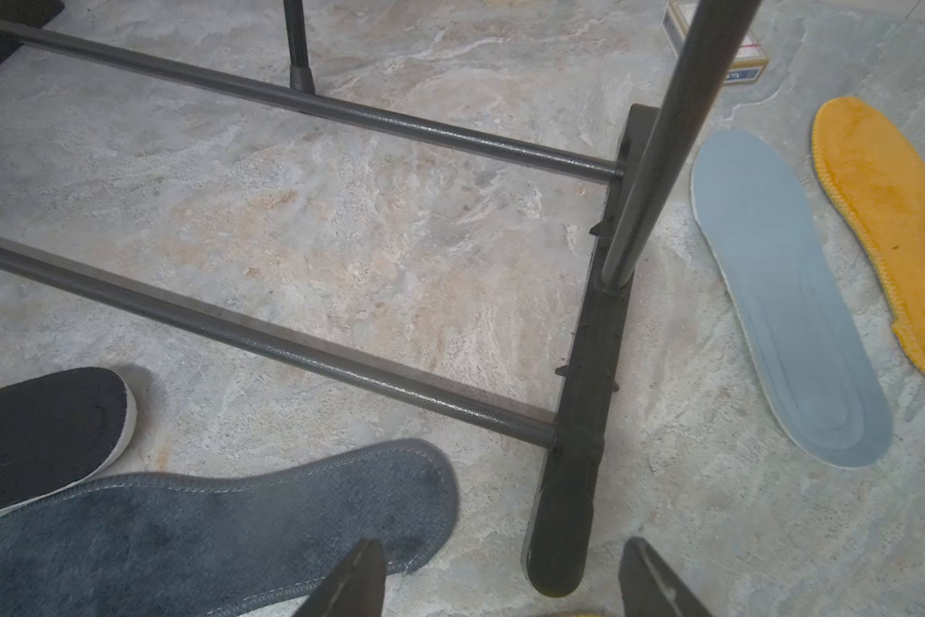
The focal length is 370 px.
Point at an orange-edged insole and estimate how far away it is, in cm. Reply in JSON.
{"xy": [875, 177], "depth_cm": 28.7}
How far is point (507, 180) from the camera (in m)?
0.291
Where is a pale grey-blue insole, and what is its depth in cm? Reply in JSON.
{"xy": [749, 199], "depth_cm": 28.8}
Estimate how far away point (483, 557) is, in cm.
19.6
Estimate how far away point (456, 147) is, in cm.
30.1
